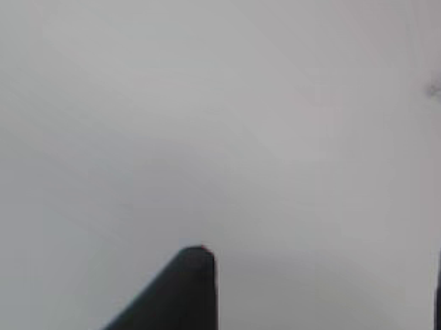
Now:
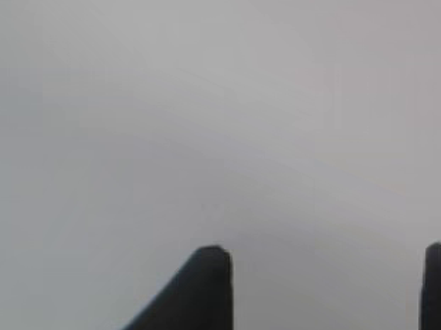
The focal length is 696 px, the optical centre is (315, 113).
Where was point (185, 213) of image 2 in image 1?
[126, 247]
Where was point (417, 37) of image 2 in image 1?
[350, 79]
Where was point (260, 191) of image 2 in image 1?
[200, 226]
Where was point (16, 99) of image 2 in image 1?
out of view
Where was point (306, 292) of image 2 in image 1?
[244, 322]
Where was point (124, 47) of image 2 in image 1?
[68, 88]
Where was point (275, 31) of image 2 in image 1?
[216, 73]
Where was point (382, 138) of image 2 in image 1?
[317, 173]
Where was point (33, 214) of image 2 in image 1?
out of view
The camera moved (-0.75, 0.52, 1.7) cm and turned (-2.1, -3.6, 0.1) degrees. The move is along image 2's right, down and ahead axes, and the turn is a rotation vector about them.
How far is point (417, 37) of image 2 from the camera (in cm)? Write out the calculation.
In image 1: (350, 79)
Lens distortion: small
Without the rotation = (350, 79) rotated by (2.1, 3.6, -0.1) degrees = (394, 53)
Disparity in x = 394 − 417 = -23 px
Pixels from centre = 394 − 315 = 79 px
Depth = (focal length × move right − pixels from centre × move ahead) ÷ disparity = (696 × (-0.75) − 79 × 1.7) ÷ (-23) = (-522 − 134.3) ÷ (-23) = -656.3 ÷ (-23) = 28.5 cm
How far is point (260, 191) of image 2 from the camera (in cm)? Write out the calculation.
In image 1: (200, 226)
Lens distortion: small
Without the rotation = (200, 226) rotated by (2.1, 3.6, -0.1) degrees = (245, 199)
Disparity in x = 245 − 260 = -15 px
Pixels from centre = 245 − 315 = -70 px
Depth = (focal length × move right − pixels from centre × move ahead) ÷ disparity = (696 × (-0.75) − (-70) × 1.7) ÷ (-15) = (-522 − (-119)) ÷ (-15) = -403 ÷ (-15) = 26.9 cm
